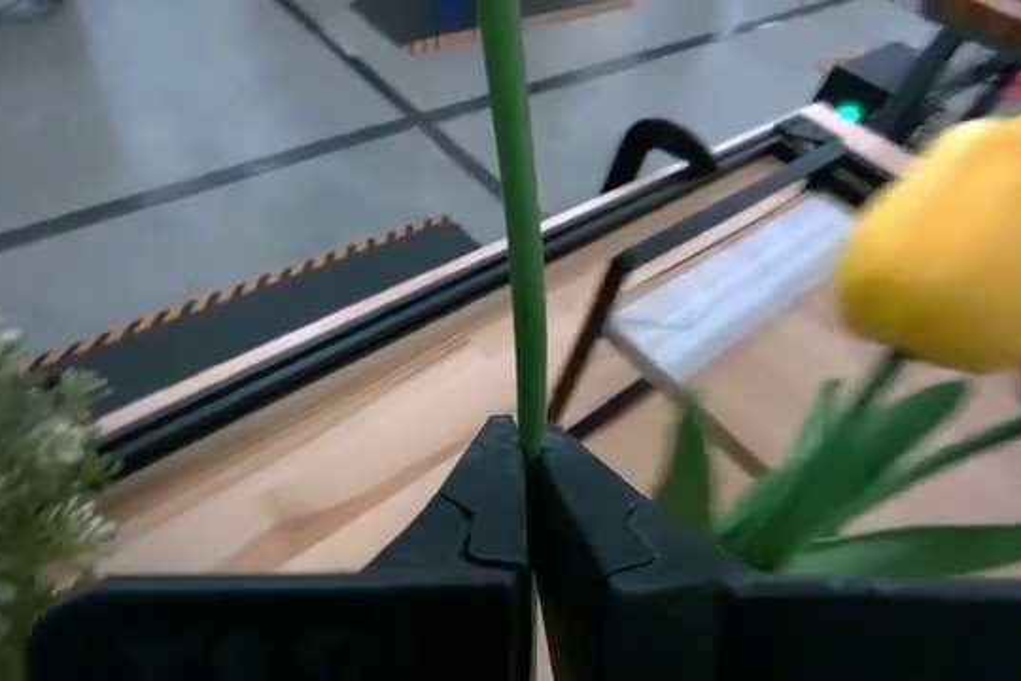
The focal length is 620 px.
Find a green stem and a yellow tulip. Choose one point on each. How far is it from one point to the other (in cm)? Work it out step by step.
Green stem: at (501, 38), depth ≈ 8.4 cm
Yellow tulip: at (955, 273), depth ≈ 10.0 cm
Difference across the image ≈ 8.2 cm
Depth difference = 10.0 − 8.4 = 1.6 cm
Distance = √(difference across the image² + depth difference²) = √(8.2² + 1.6²) = 8.4 cm
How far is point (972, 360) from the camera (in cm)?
10.5
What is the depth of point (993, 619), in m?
0.04
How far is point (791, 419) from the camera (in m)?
0.26
